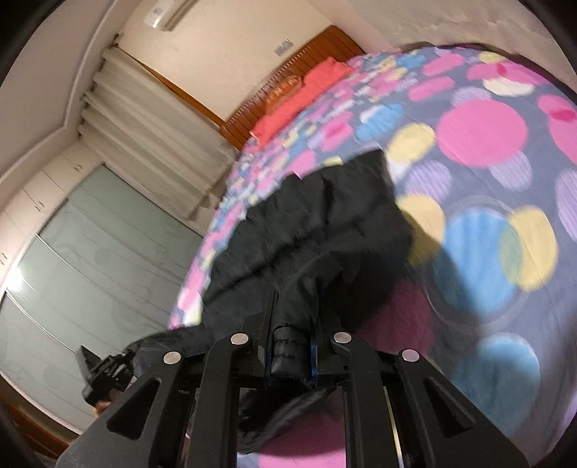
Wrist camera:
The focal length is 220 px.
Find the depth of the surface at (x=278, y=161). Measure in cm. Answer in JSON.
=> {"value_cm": 87.1}
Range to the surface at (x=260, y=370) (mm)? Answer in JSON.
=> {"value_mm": 65}
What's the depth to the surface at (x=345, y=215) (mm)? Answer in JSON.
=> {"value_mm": 289}
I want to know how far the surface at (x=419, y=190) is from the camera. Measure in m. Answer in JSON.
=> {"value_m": 0.254}
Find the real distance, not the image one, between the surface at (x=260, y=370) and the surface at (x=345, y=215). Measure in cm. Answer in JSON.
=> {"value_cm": 25.1}
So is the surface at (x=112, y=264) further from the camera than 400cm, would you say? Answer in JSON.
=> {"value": false}
